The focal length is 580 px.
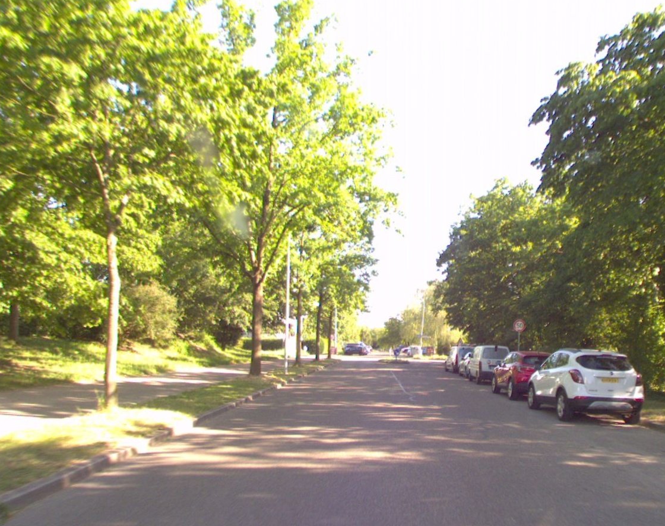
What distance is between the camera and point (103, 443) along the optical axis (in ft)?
27.8

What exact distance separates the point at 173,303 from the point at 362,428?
922 inches

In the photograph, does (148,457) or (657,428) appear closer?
(148,457)

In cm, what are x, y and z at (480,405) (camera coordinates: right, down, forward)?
(406, 380, 1497)

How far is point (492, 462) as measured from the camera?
713 cm

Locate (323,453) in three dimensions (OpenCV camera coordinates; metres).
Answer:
(-0.10, 2.71, 8.11)

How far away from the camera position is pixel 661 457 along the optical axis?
7.78m

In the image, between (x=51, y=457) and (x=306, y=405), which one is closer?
(x=51, y=457)

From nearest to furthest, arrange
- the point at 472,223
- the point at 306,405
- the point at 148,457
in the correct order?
the point at 148,457
the point at 306,405
the point at 472,223

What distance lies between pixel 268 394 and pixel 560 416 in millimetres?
9563

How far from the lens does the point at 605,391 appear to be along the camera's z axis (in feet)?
38.1

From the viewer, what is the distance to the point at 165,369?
1078 inches

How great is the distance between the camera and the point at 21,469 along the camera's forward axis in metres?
6.73

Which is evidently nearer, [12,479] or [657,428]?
[12,479]

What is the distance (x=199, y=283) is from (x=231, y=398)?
2438 centimetres

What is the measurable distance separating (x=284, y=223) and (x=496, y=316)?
16398 mm

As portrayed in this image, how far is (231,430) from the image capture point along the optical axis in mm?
10635

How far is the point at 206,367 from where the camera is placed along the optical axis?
33.1m

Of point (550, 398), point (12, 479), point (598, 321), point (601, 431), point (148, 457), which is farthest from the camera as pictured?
point (598, 321)

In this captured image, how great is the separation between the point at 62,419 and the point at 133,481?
185 inches

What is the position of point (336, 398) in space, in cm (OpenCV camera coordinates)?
(17, 396, 1673)

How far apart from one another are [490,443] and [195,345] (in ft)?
99.8

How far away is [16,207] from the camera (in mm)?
12435
